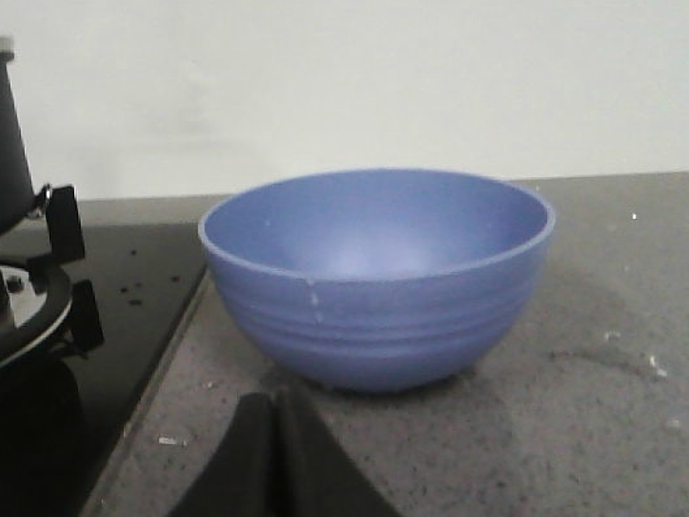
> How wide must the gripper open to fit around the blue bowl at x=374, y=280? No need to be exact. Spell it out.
Five inches
